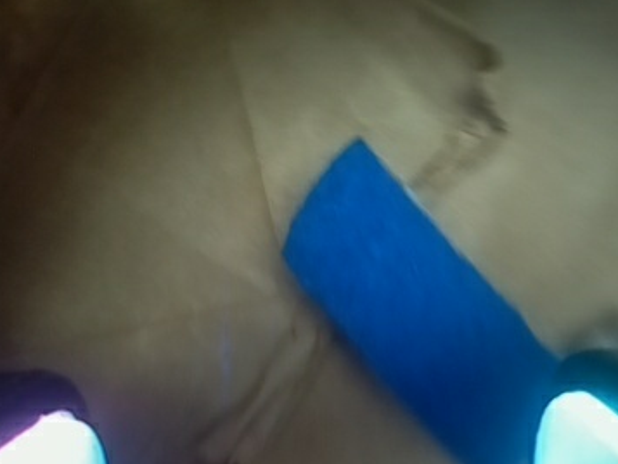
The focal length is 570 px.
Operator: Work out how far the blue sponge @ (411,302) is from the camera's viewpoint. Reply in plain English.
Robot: Along the camera's viewing axis, the blue sponge @ (411,302) is 10.5 cm out.
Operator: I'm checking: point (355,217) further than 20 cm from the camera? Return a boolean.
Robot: false
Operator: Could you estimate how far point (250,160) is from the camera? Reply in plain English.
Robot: The z-distance from the camera to point (250,160) is 12.9 cm.
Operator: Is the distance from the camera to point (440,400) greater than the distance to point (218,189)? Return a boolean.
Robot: false
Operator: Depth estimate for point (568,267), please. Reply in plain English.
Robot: The distance between the camera and point (568,267) comes out to 12.8 cm.
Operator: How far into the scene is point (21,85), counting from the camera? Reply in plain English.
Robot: In camera coordinates, point (21,85) has a depth of 12.9 cm.
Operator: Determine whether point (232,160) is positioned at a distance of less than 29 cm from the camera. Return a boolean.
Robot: true
